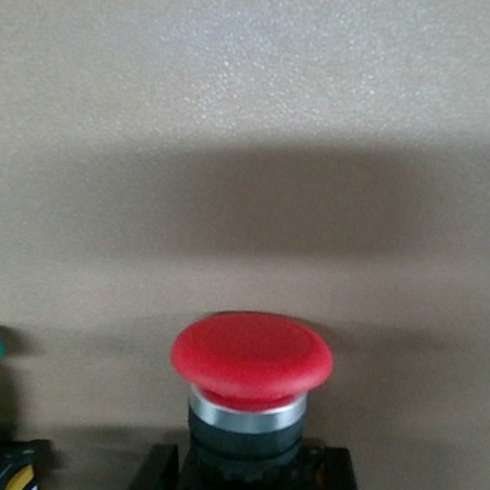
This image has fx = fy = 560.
The distance from the camera to the red button at [252, 362] is 5 inches.
